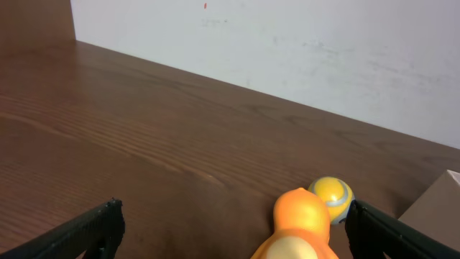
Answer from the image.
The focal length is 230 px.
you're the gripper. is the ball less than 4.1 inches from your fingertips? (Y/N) N
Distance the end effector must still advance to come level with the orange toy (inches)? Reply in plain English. About 2.7 inches, forward only.
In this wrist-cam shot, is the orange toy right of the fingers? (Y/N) Y
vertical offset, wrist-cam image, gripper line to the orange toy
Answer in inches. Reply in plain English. The orange toy is 4.1 inches down.
